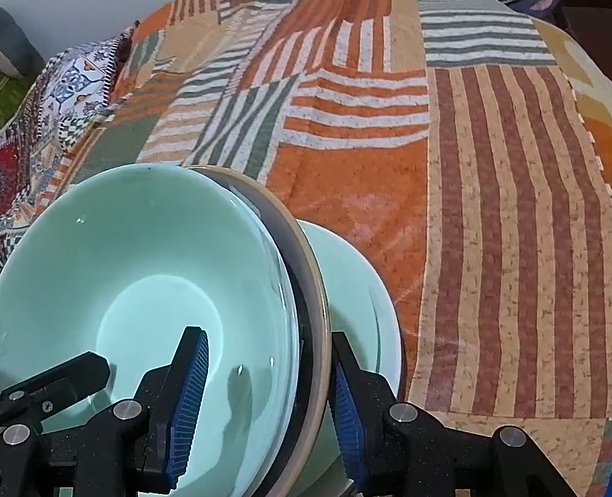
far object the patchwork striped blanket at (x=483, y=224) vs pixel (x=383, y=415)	The patchwork striped blanket at (x=483, y=224).
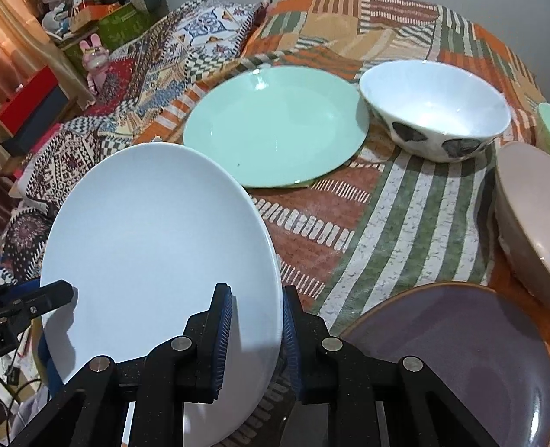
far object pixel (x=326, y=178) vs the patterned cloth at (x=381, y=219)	Pixel (x=326, y=178).
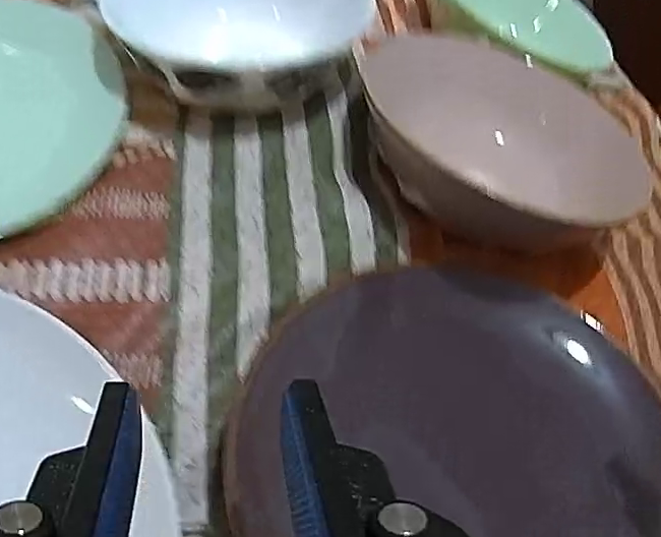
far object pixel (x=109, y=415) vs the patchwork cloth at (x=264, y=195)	The patchwork cloth at (x=264, y=195).
